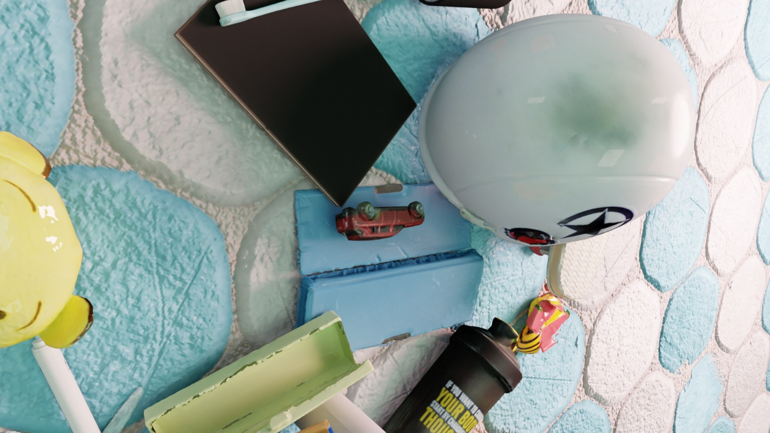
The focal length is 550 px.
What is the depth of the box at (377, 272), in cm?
58.8
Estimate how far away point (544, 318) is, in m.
0.740
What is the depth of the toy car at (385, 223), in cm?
53.8
